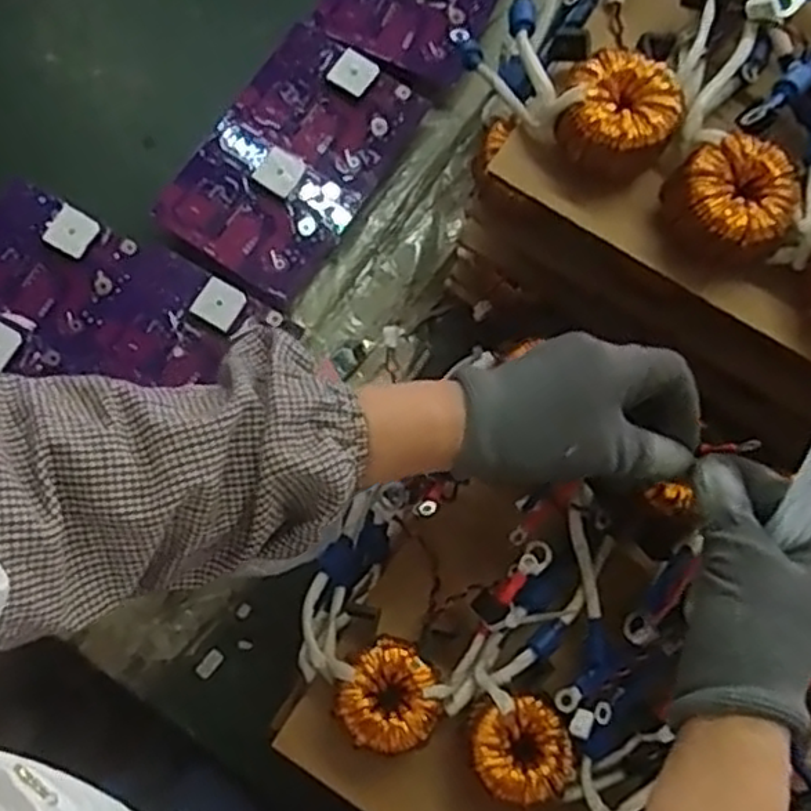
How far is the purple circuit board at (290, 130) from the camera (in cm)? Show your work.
Edge pixels: (382, 71), (232, 280)
Real span ~ 19.6 cm
Apparent span = sqrt((382 - 232)**2 + (280 - 71)**2) = 257 px
Focal length ~ 840 px
Depth = focal length * real span / apparent span = 840 * 19.6 / 257 = 64.1 cm
